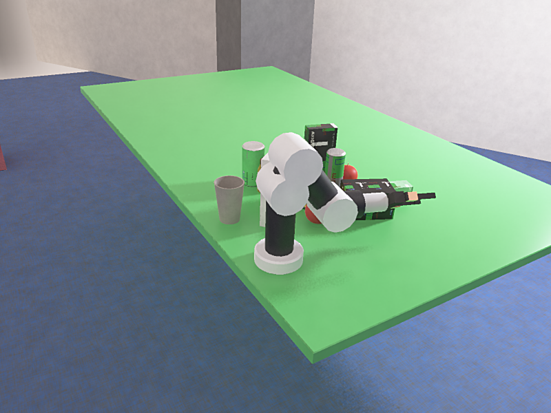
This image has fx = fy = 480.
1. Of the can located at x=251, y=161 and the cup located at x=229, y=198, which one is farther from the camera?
can
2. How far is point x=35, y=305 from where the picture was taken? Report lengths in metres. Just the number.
1.9
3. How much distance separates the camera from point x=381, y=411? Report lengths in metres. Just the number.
1.6
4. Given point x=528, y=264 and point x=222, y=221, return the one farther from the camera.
point x=528, y=264
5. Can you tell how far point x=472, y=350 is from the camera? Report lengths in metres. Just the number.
1.8
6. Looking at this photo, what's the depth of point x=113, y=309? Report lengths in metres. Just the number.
1.9
